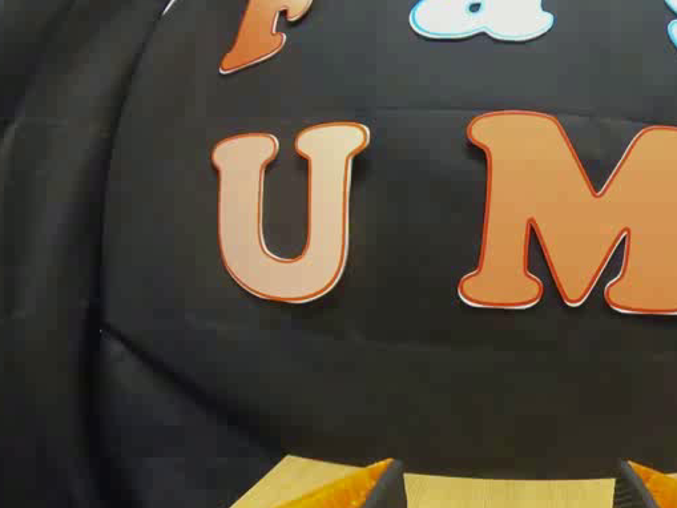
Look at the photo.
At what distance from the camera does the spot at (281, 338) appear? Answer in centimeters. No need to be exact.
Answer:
The spot at (281, 338) sits about 73 centimeters away.
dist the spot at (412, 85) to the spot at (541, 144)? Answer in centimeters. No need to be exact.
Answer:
I'd say 20 centimeters.
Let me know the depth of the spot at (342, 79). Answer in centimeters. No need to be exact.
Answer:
Around 58 centimeters.
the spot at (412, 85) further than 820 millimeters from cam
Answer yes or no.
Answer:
no
